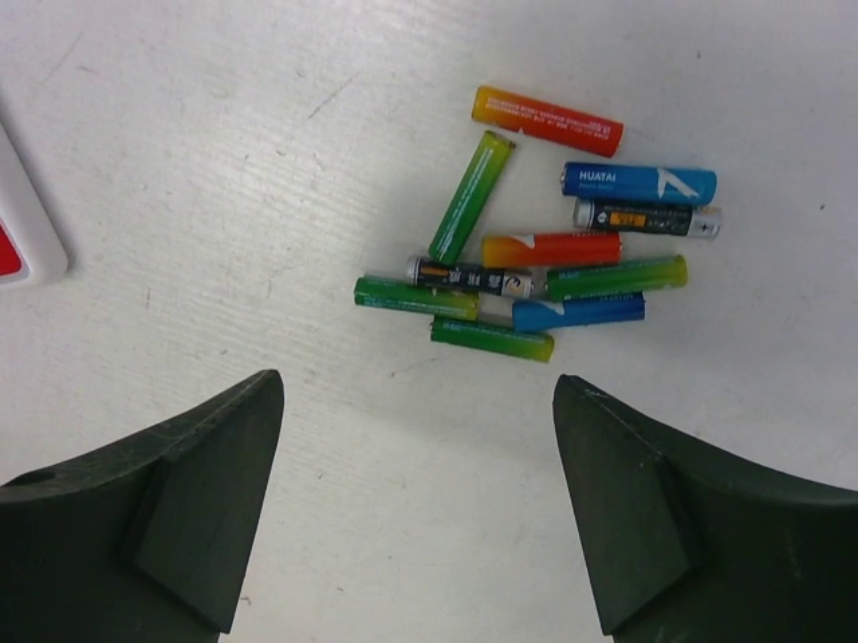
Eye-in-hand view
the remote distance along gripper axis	0.058 meters
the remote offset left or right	left by 0.140 meters
